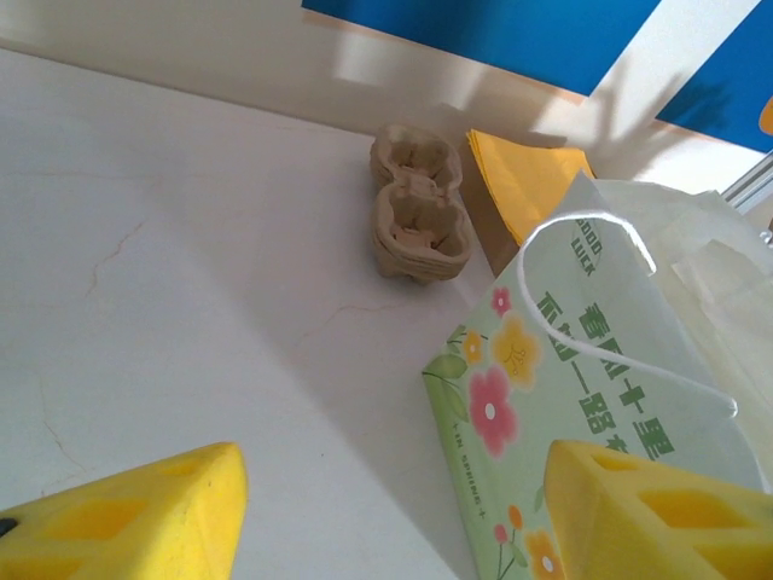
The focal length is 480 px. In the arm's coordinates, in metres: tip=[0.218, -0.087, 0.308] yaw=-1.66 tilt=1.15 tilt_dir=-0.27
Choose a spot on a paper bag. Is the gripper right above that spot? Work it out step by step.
Paper bag: pixel (511, 392)
Spot straight below the gripper: below the picture
Gap right in the picture ≈ 0.154 m
Gap up in the picture ≈ 0.118 m
Picture right, in the arm's axes = (cos(yaw), sin(yaw)) = (cos(-1.66), sin(-1.66)) = (-0.089, -0.996)
Picture up, in the arm's axes = (-sin(yaw), cos(yaw)) = (0.996, -0.089)
Move = gap right × picture right + gap up × picture up = 0.154 × (-0.089, -0.996) + 0.118 × (0.996, -0.089) = (0.104, -0.164) m
New position = tip + move = (0.218, -0.087) + (0.104, -0.164) = (0.322, -0.251) m
Length of the move = √(0.104² + (-0.164)²) = 0.194 m
Lined up (within 0.02 m)? 0.194 ≥ 0.02, so no
